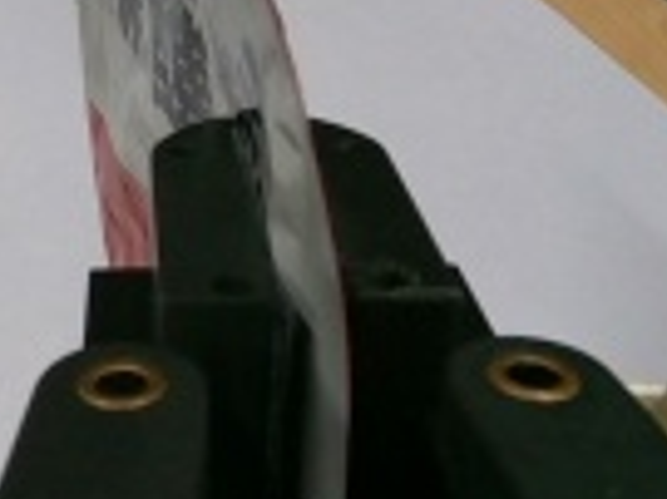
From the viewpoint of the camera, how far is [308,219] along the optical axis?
0.081 metres

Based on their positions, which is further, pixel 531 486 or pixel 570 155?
pixel 570 155

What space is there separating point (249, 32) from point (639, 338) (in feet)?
1.044

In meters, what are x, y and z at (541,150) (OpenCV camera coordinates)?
(0.078, -0.039, 0.428)

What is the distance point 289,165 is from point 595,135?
371mm

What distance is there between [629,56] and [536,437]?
44.1 centimetres

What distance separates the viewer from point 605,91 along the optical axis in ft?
1.487

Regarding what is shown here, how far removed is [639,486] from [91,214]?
1.082 feet

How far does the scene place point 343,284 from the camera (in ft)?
0.263

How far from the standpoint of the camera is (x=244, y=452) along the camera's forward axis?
8.1 centimetres

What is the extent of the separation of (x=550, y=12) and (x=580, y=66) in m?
0.035

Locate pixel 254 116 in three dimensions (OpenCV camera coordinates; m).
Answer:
(-0.007, -0.011, 0.089)

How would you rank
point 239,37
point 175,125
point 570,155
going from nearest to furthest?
1. point 239,37
2. point 175,125
3. point 570,155

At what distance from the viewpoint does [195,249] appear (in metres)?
0.085

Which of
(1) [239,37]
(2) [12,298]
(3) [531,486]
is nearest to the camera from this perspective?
(3) [531,486]

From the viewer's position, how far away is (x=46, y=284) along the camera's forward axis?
0.356 meters

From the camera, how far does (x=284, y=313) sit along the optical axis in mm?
83

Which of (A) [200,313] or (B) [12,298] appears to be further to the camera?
(B) [12,298]

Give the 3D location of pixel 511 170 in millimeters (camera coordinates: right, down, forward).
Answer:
(65, -31, 419)

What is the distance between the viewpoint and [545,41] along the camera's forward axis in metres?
0.468

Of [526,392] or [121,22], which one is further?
[121,22]

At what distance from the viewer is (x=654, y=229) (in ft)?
1.350
